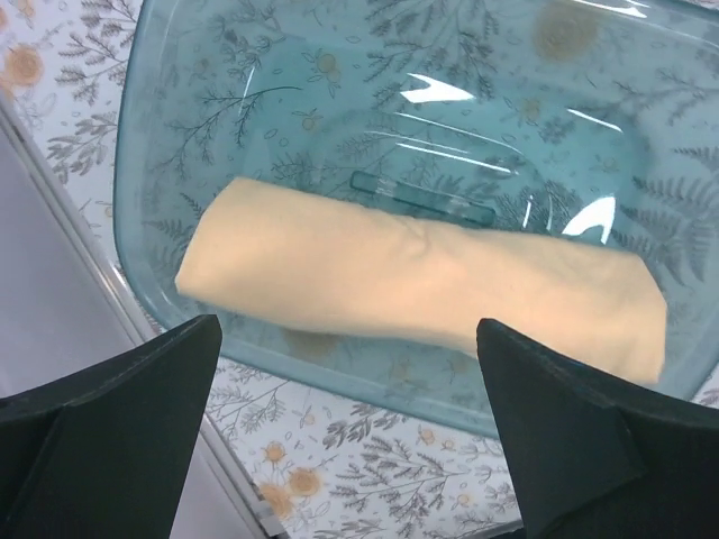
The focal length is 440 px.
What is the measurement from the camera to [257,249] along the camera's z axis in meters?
0.271

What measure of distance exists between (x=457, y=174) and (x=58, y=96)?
307 millimetres

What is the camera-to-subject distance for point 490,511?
0.375 meters

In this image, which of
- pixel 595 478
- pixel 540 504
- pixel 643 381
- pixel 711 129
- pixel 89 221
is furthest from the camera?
pixel 89 221

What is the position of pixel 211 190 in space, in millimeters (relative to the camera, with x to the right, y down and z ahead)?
(-107, -64, 337)

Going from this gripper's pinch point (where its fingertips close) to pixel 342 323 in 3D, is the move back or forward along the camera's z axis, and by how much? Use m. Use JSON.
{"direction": "forward", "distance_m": 0.125}

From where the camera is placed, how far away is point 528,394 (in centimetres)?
10.7

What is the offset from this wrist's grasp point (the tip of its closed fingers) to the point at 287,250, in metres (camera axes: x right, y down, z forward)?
(-0.038, -0.032, 0.121)

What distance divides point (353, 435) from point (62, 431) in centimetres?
32.8

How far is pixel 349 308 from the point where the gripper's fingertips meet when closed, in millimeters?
120

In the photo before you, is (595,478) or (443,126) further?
(443,126)

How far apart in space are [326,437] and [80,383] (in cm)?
31.6

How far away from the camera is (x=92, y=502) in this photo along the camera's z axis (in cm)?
7.8

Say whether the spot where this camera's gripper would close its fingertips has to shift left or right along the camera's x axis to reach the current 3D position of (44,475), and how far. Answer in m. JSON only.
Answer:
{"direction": "left", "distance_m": 0.045}

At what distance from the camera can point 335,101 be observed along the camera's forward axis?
1.019 ft

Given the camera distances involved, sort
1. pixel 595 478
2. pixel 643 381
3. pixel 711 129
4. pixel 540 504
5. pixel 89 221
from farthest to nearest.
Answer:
pixel 89 221, pixel 711 129, pixel 643 381, pixel 540 504, pixel 595 478

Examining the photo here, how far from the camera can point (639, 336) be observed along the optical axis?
24.9cm

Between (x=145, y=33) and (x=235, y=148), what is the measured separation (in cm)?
10.3

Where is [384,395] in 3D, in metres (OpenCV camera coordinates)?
(0.028, 0.100, 0.361)

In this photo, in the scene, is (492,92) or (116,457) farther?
(492,92)

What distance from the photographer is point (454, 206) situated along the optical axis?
318mm

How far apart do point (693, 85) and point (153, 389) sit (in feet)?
1.162

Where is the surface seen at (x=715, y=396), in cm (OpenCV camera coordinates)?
(27.4, 9.3, 32.7)

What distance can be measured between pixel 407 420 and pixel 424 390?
0.031m

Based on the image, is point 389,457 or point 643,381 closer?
point 643,381

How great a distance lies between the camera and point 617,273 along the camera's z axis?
265 mm

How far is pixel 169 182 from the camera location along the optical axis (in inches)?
13.39
